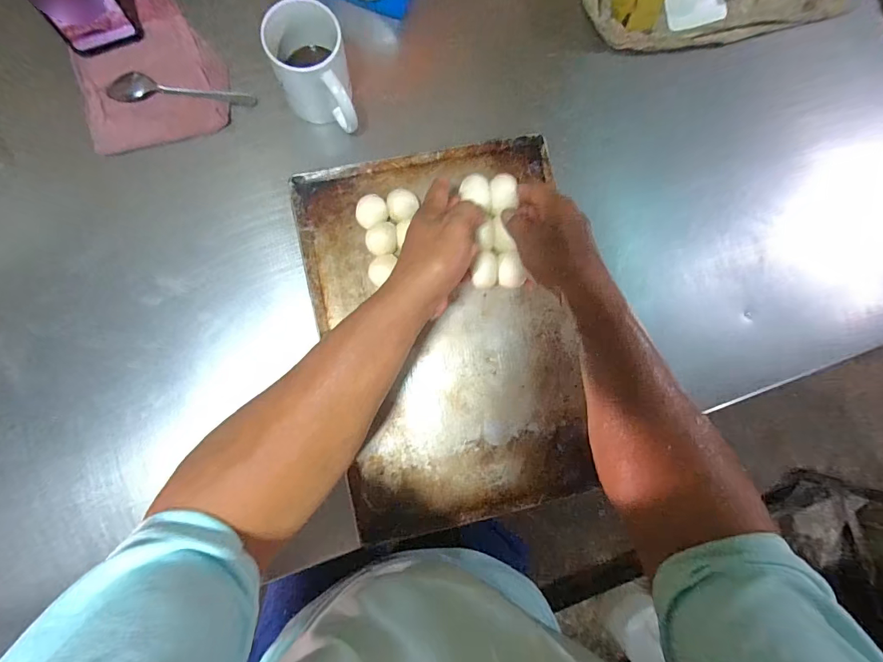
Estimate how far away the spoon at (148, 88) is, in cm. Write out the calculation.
Edges: (105, 92), (257, 98)
Physical span parallel to the image plane ~ 18.3 cm
Apparent span = sqrt((257 - 105)**2 + (98 - 92)**2) = 152 px
Focal length ~ 420 px
Depth = focal length * physical span / apparent span = 420 * 18.3 / 152 = 50.6 cm
